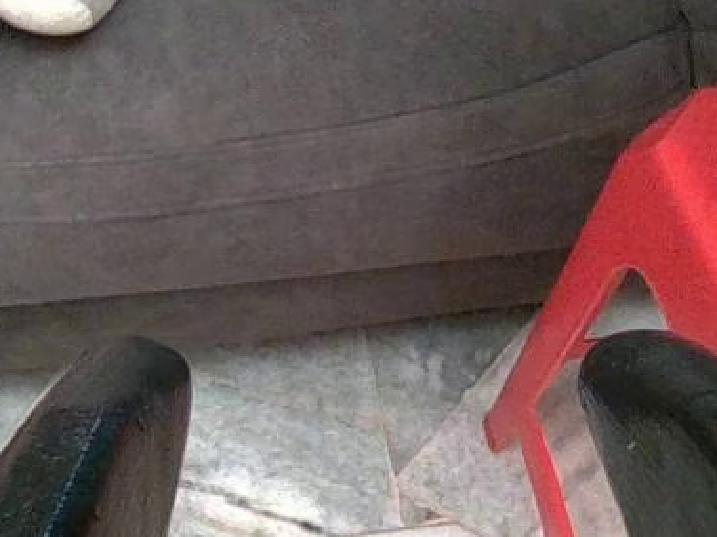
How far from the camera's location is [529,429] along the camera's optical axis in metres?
0.652

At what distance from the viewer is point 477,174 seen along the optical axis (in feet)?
1.716

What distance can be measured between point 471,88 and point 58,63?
25.5cm

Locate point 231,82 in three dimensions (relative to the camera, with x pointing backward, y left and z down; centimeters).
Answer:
(-48.1, 7.8, -11.4)

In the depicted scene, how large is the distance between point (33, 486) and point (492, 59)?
46.7cm

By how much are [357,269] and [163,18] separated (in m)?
0.225

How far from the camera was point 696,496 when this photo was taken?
7.4 cm

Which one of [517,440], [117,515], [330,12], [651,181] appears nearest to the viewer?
[117,515]

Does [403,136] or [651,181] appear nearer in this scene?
[651,181]

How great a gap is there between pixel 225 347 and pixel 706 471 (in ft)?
2.721

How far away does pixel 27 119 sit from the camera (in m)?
0.479

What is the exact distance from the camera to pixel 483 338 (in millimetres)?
859

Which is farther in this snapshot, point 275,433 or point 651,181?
point 275,433

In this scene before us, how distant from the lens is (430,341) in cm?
86.2

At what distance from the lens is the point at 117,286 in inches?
22.69

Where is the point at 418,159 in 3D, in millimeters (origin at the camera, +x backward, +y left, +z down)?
(-507, -38, -70)

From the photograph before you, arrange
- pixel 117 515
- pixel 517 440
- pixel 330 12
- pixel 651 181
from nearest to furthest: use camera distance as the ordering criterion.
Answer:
pixel 117 515
pixel 651 181
pixel 330 12
pixel 517 440

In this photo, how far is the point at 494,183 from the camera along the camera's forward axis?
53.1cm

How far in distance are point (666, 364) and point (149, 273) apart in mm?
509

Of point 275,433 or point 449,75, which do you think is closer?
point 449,75

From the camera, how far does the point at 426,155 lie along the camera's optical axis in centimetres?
50.6

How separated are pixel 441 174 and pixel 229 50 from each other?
6.15 inches

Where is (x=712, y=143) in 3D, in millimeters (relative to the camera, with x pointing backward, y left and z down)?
(-397, -178, -63)
